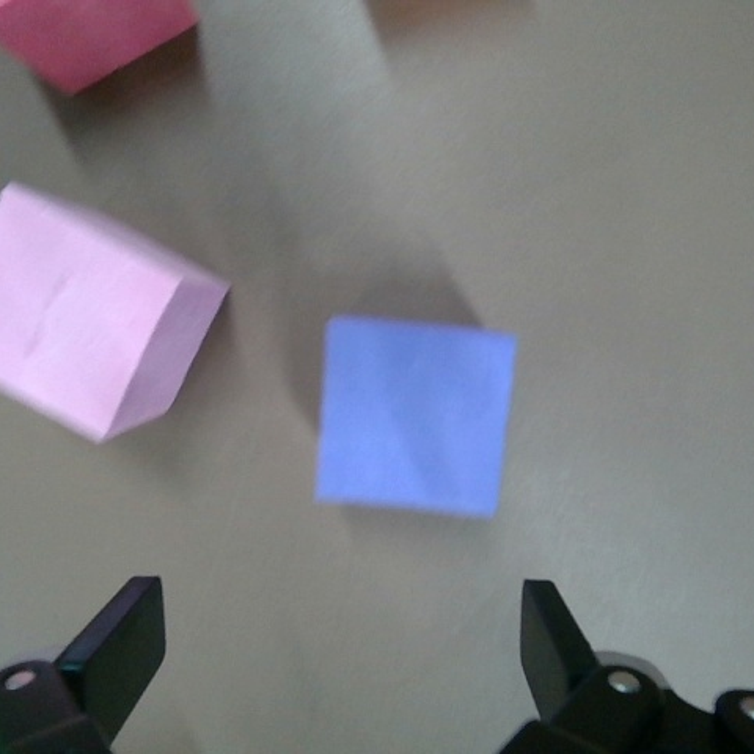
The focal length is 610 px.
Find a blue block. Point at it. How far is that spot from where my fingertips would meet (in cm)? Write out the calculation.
Where the fingertips would meet: pixel (342, 613), depth ≈ 16.4 cm
Blue block: pixel (415, 391), depth ≈ 19.0 cm
Forward = object depth - fingertip depth = 19.0 - 16.4 = 2.6 cm
Right of the fingertips ≈ 2.1 cm
Down from the fingertips ≈ -6.0 cm
Distance = √(forward² + right² + down²) = √(2.6² + 2.1² + (-6.0)²) = 6.9 cm
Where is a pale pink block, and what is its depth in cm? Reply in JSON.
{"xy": [80, 318], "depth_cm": 19.3}
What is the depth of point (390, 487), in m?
0.194
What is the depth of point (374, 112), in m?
0.242
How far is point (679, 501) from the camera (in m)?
0.259
